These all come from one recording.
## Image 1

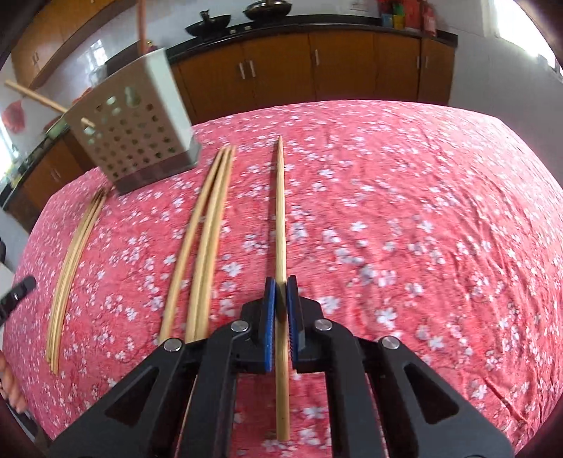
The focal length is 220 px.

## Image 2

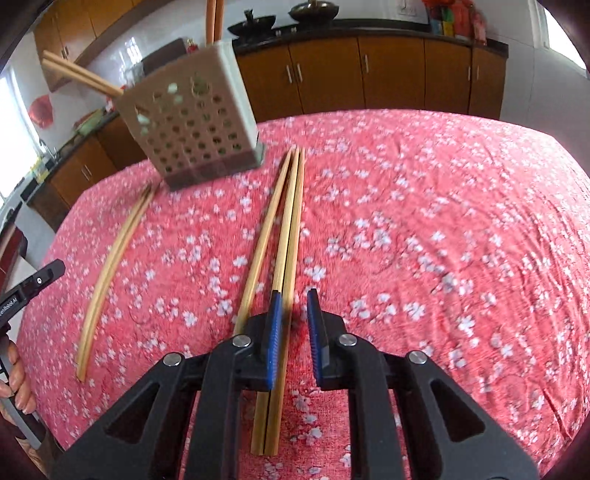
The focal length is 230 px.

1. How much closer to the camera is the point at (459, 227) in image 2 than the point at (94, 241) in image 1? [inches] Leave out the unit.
1.9
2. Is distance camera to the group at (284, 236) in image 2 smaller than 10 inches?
Yes
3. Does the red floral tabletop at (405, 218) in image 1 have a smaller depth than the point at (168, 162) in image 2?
Yes
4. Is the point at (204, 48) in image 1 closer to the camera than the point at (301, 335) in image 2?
No
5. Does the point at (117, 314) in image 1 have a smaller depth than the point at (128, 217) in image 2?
Yes
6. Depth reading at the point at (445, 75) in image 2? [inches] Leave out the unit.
35.1
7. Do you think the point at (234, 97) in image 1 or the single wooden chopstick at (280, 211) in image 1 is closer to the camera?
single wooden chopstick at (280, 211) in image 1
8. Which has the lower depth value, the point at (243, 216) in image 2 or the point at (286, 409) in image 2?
point at (286, 409) in image 2
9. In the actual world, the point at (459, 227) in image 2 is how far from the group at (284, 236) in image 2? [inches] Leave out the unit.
5.3
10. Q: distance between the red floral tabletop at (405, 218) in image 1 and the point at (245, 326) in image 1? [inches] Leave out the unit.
5.4
